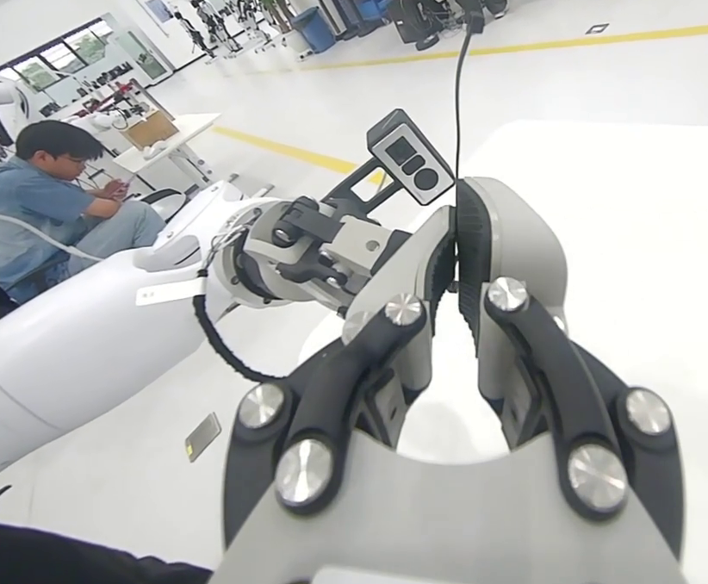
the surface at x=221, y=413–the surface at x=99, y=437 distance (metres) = 0.7
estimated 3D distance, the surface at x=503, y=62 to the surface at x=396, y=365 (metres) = 2.9
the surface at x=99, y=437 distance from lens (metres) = 2.1
